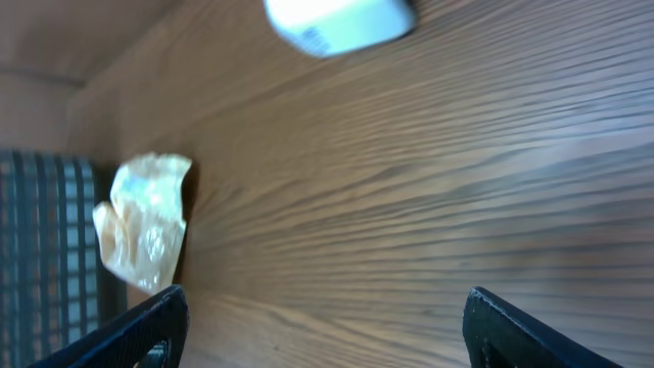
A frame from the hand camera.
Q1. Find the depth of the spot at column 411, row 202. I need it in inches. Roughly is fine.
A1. 9 inches

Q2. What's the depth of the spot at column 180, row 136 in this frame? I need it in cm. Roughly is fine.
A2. 43 centimetres

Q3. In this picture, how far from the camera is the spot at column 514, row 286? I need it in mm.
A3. 193 millimetres

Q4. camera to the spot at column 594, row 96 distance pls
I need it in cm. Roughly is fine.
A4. 17 centimetres

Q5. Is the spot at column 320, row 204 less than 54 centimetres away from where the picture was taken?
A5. Yes

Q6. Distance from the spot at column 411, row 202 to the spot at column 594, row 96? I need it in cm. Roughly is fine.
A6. 12 centimetres

